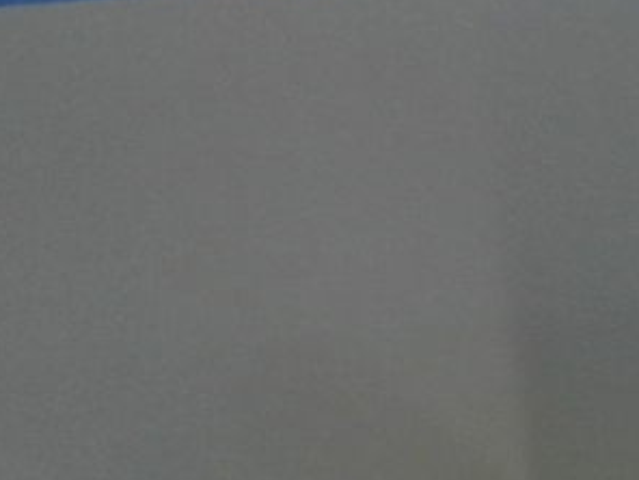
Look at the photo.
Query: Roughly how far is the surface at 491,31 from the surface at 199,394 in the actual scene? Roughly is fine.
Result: Close to 0.10 metres.
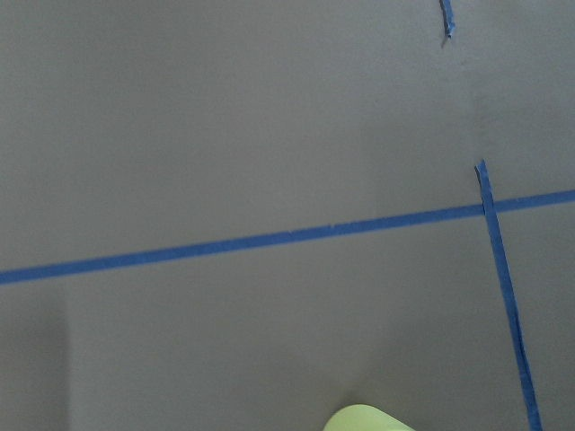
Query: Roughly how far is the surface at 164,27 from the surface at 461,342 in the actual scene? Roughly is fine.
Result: Close to 0.35 metres.
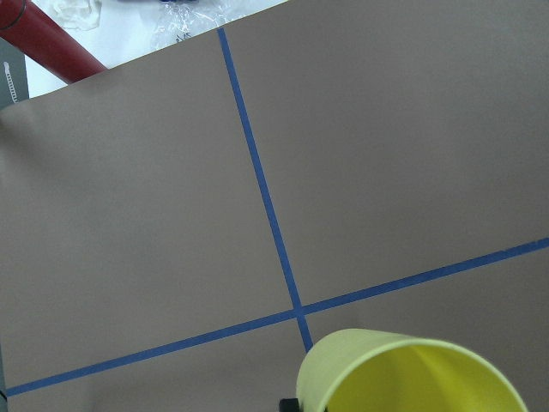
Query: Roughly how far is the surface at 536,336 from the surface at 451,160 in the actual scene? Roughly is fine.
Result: Close to 0.21 metres.
